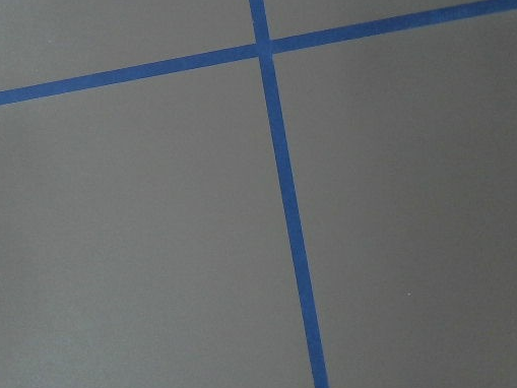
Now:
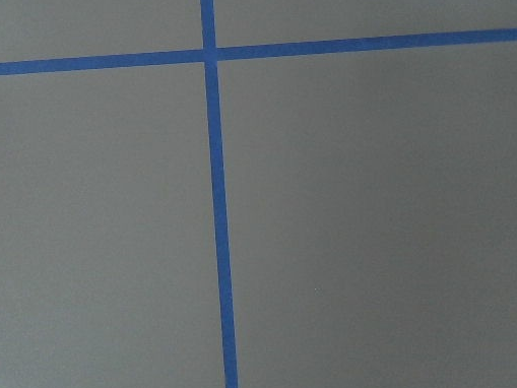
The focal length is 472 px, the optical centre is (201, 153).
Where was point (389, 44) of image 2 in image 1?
[464, 12]
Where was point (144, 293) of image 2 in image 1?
[219, 312]
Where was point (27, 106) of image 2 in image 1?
[76, 125]
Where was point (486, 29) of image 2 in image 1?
out of view
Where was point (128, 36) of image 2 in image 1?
[173, 39]
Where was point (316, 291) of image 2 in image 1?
[409, 294]
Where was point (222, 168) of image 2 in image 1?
[290, 169]
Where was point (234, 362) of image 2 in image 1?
[324, 379]
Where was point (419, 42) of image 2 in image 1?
[499, 6]
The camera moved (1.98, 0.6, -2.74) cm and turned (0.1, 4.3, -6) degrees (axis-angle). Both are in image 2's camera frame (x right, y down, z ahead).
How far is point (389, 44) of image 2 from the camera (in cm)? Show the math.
Match in image 1: (464, 12)
Lens distortion: small
Without the rotation = (464, 12) rotated by (-0.1, -4.3, 6) degrees = (432, 44)
Parallax in x = 432 - 389 = 43 px
Pixels from centre = 432 - 201 = 231 px
Depth = (focal length · move right - pixels from centre · move ahead) / parallax = (472 · 1.98 - 231 · (-2.74)) / 43 = (934.56 - (-632.94)) / 43 = 1567.5 / 43 = 36.5 cm
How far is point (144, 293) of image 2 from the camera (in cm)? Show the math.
Match in image 1: (219, 312)
Lens distortion: small
Without the rotation = (219, 312) rotated by (-0.1, -4.3, 6) degrees = (167, 312)
Parallax in x = 167 - 144 = 23 px
Pixels from centre = 167 - 201 = -34 px
Depth = (focal length · move right - pixels from centre · move ahead) / parallax = (472 · 1.98 - (-34) · (-2.74)) / 23 = (934.56 - 93.16) / 23 = 841.4 / 23 = 36.6 cm
